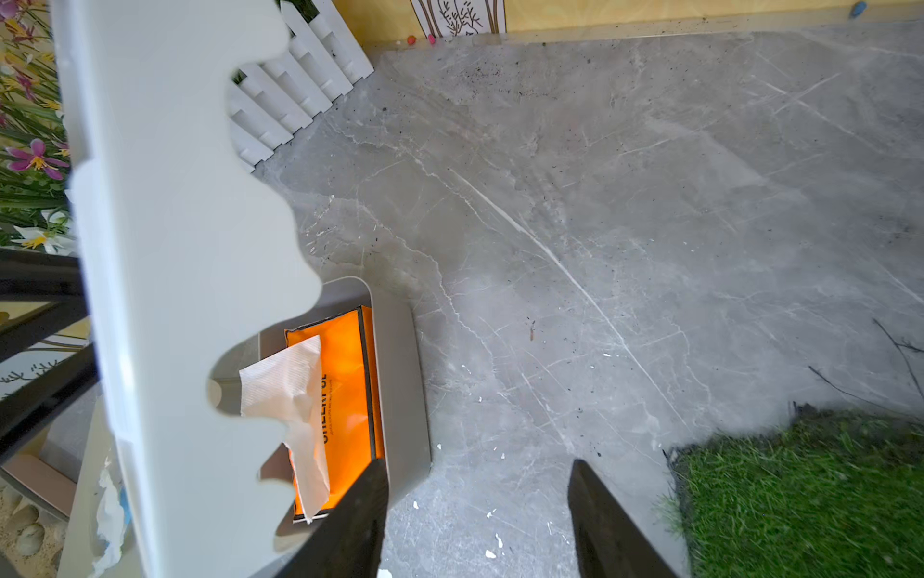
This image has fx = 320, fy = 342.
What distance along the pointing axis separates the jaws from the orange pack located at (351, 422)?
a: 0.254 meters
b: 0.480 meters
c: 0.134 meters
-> c: 0.134 meters
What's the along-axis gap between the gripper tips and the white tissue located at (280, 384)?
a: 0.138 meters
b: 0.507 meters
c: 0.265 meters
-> a: 0.138 meters
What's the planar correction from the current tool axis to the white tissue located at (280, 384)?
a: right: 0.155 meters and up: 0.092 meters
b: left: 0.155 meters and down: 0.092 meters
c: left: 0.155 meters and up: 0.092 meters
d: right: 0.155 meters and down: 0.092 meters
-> b: left: 0.155 meters and down: 0.092 meters
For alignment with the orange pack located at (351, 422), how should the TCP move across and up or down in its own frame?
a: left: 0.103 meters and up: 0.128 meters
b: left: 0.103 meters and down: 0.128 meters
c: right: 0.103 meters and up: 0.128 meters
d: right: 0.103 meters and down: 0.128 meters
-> b: left: 0.103 meters and down: 0.128 meters
